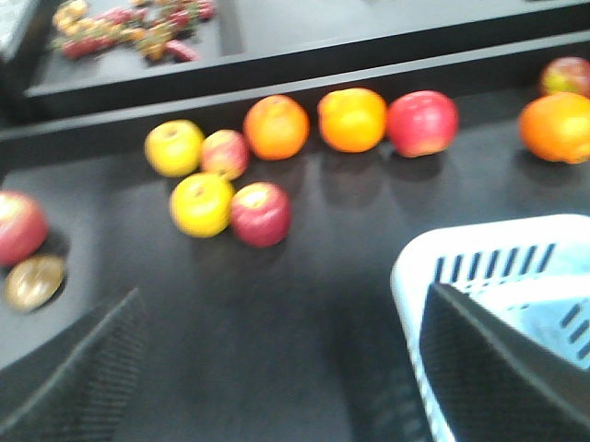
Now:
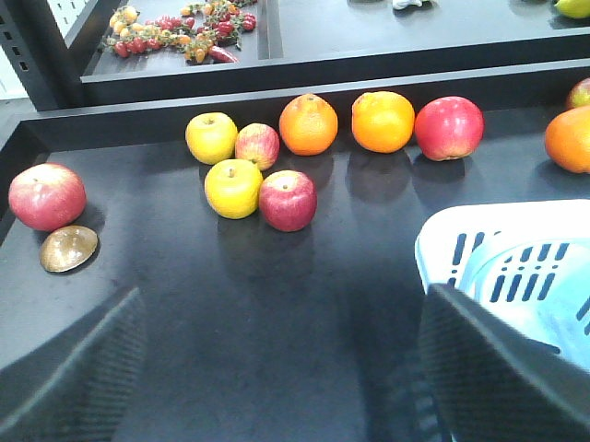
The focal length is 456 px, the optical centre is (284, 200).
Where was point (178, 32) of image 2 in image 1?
[130, 27]
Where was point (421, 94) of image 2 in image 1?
[392, 86]
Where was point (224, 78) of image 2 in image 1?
[184, 81]
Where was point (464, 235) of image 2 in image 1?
[442, 258]
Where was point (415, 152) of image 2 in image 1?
[388, 148]
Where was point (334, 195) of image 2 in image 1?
[308, 202]
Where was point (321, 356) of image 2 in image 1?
[305, 383]
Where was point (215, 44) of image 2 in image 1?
[171, 38]
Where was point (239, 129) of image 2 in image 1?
[204, 134]
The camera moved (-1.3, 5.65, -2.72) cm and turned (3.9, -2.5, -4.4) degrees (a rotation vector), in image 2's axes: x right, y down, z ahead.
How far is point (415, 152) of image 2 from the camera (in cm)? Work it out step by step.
In image 1: (388, 148)
Lens distortion: small
Without the rotation = (388, 148) rotated by (-3.9, 2.5, 4.4) degrees = (411, 188)
Shift in y = 188 - 152 = 36 px
Pixels from centre = 188 - 200 = -12 px
Depth = (focal length × move down - pixels from centre × move ahead) / shift = (456 × 5.65 - (-12) × (-2.72)) / 36 = (2576.4 - 32.64) / 36 = 2543.76 / 36 = 70.7 cm
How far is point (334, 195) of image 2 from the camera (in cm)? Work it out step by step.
In image 1: (308, 202)
Lens distortion: small
Without the rotation = (308, 202) rotated by (-3.9, 2.5, 4.4) degrees = (327, 236)
Shift in y = 236 - 195 = 41 px
Pixels from centre = 236 - 200 = 36 px
Depth = (focal length × move down - pixels from centre × move ahead) / shift = (456 × 5.65 - 36 × (-2.72)) / 41 = (2576.4 - (-97.92)) / 41 = 2674.32 / 41 = 65.2 cm
